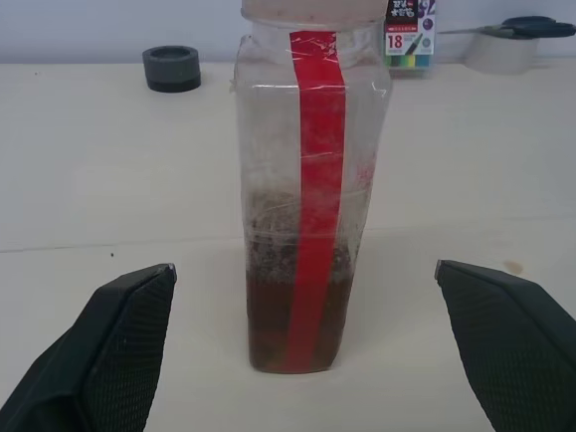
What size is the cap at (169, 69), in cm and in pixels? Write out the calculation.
Physical span ≈ 6.2 cm
Edge pixels: (145, 72), (199, 66)
Span in pixels = √((199 − 145)² + (72 − 66)²) = 54 px
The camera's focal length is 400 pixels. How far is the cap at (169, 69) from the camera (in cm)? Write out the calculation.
Depth = focal length × physical span ÷ span in pixels = 400 × 6.2 ÷ 54 = 45.9 cm
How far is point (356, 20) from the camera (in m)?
0.111
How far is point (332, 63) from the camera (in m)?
0.110
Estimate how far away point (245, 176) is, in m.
0.128
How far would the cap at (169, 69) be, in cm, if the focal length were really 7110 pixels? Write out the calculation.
Depth = focal length × physical span ÷ span in pixels = 7110 × 6.2 ÷ 54 = 816.3 cm
